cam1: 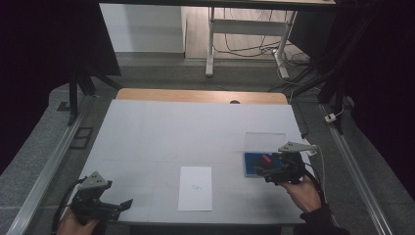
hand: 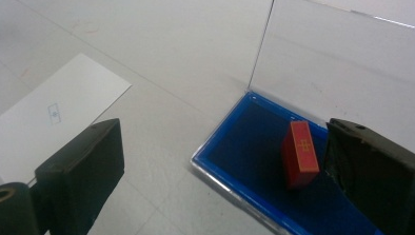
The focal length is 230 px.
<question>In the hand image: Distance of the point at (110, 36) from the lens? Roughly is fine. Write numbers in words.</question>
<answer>thirty-one centimetres</answer>
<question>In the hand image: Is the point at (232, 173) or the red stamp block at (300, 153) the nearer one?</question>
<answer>the red stamp block at (300, 153)</answer>
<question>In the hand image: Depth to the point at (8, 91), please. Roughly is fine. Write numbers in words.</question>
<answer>twenty-eight centimetres</answer>
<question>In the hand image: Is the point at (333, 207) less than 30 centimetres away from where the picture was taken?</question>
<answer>yes</answer>
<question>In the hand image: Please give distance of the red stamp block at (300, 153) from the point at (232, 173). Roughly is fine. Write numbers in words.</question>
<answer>six centimetres</answer>
